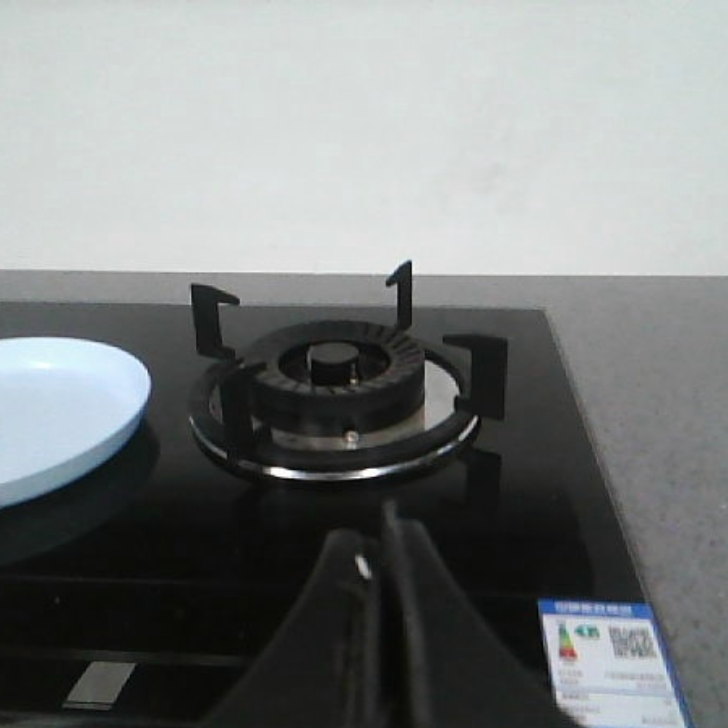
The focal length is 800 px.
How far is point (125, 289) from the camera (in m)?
0.719
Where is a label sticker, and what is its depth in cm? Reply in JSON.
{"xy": [615, 681], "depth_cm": 29.3}
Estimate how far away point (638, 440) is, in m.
0.467
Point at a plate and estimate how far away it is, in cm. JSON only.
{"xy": [13, 417], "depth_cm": 47.6}
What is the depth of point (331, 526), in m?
0.382
